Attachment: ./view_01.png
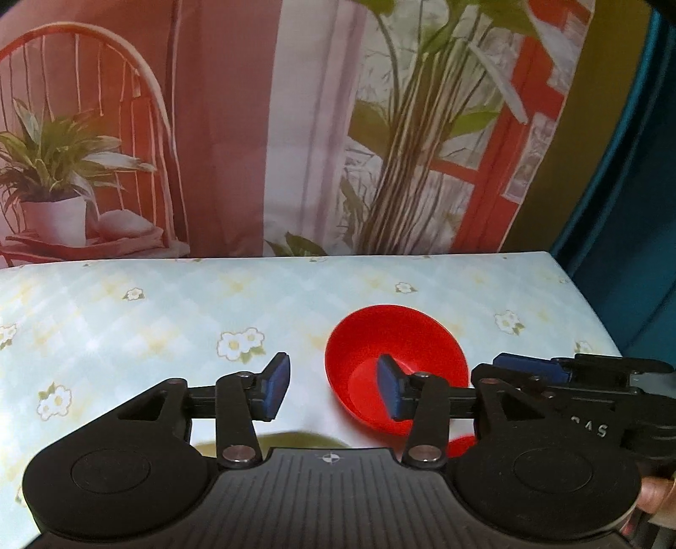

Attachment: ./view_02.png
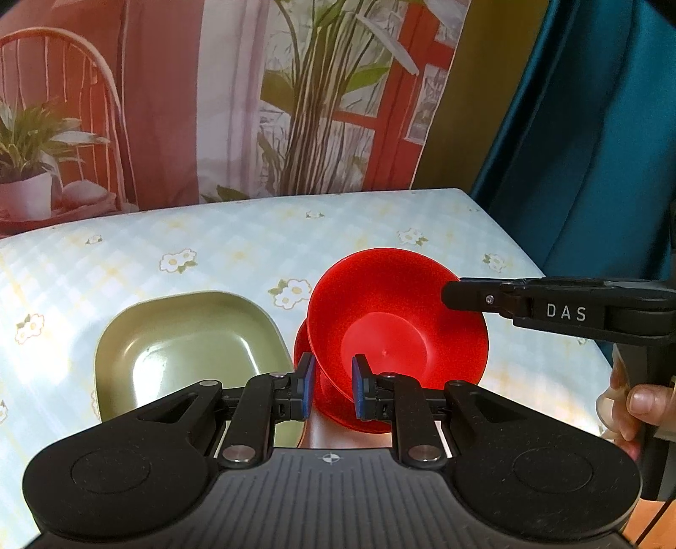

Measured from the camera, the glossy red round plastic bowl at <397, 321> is 21.4 cm away.
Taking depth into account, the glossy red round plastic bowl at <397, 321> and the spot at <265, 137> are 33.7 cm apart.
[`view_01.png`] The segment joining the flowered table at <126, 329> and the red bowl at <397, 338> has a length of 24.3 cm.
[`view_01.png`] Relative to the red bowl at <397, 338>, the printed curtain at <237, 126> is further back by 3.9 cm.
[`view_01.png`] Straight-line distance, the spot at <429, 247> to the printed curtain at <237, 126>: 30.0 cm.
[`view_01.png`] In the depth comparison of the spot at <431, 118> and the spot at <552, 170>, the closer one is the spot at <431, 118>.
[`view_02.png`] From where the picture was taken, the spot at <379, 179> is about 51.4 cm away.
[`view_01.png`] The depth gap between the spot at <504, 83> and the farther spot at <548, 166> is 9.1 cm.
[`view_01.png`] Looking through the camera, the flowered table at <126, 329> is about 24.8 cm away.
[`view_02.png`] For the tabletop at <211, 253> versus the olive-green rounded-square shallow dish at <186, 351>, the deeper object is the tabletop.
